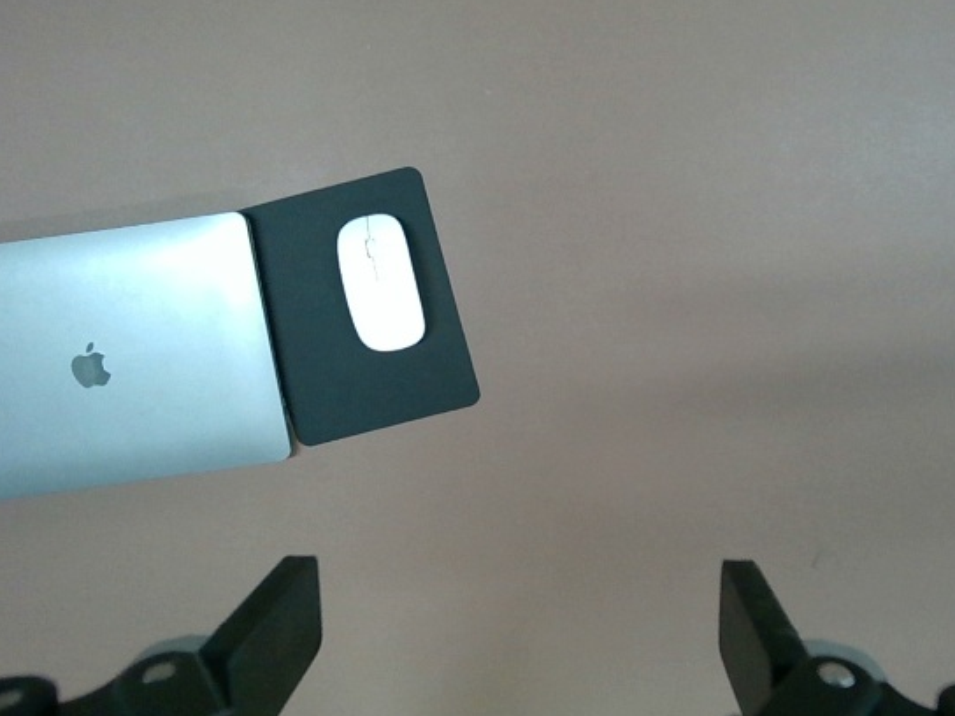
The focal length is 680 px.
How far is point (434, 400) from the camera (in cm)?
58.7
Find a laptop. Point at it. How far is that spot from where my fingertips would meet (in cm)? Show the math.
Where the fingertips would meet: pixel (519, 594), depth ≈ 16.4 cm
Laptop: pixel (137, 365), depth ≈ 56.5 cm
Forward = object depth − fingertip depth = 56.5 − 16.4 = 40.1 cm
Right of the fingertips ≈ -34.5 cm
Down from the fingertips ≈ -3.8 cm
Distance = √(forward² + right² + down²) = √(40.1² + (-34.5)² + (-3.8)²) = 53.0 cm
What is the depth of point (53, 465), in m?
0.57
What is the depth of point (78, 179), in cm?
55.1
